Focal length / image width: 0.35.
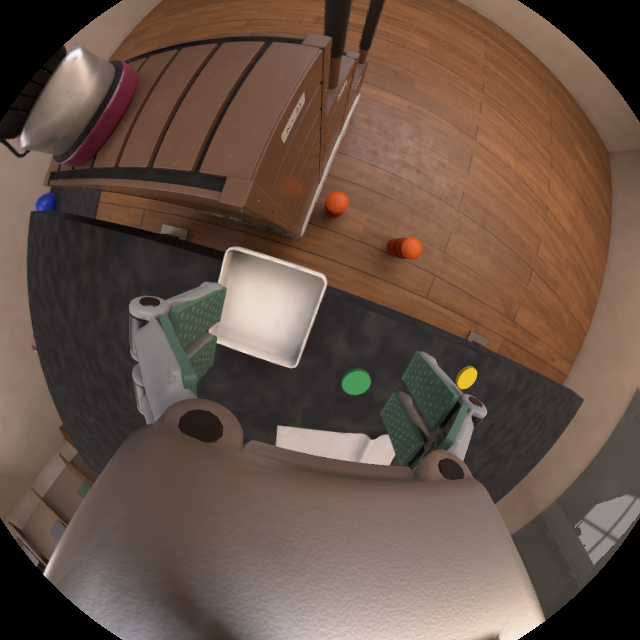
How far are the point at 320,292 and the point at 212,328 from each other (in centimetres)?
15.4

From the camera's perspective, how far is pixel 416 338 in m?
0.32

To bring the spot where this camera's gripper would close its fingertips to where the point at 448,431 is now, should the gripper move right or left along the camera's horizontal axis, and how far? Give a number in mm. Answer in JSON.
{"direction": "right", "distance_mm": 45}

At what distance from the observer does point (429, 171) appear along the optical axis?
0.89 metres

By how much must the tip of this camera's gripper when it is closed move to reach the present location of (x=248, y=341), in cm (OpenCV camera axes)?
(-9.8, 0.8, 18.5)

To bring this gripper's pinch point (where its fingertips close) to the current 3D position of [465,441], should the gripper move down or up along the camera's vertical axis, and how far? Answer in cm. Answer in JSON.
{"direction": "down", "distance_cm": 2.0}

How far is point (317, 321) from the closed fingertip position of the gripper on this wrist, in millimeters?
181

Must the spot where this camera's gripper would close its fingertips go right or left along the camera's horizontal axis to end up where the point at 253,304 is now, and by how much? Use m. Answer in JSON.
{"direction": "left", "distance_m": 0.085}

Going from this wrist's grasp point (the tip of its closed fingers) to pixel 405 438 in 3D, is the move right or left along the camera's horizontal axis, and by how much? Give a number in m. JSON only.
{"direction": "right", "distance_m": 0.050}

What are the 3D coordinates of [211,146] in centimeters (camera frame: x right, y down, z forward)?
(-11.1, -17.8, 16.6)

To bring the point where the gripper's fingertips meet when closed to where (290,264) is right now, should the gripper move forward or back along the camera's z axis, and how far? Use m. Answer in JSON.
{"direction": "forward", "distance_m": 0.132}

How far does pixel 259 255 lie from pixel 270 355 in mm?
136

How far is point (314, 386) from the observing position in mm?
341

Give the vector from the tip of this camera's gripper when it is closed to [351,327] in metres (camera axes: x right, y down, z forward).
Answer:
(0.048, -0.012, 0.183)

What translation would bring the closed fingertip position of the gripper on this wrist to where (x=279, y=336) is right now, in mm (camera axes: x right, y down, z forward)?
(-52, 0, 183)

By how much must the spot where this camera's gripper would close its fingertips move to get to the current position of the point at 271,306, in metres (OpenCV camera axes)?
(-0.060, -0.041, 0.170)

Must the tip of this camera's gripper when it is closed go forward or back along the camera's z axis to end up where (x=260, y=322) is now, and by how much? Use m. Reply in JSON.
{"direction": "forward", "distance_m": 0.177}

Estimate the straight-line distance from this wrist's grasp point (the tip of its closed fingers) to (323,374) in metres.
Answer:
0.21

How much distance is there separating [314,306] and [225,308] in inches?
4.90

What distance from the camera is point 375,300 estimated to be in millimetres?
1100
